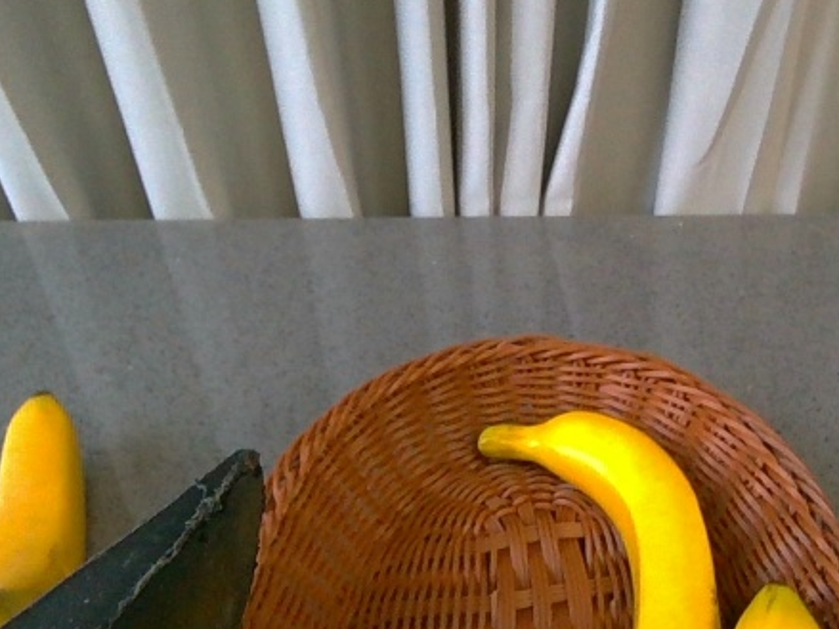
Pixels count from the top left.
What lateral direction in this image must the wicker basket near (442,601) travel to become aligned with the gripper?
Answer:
right
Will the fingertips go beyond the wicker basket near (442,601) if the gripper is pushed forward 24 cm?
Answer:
Yes
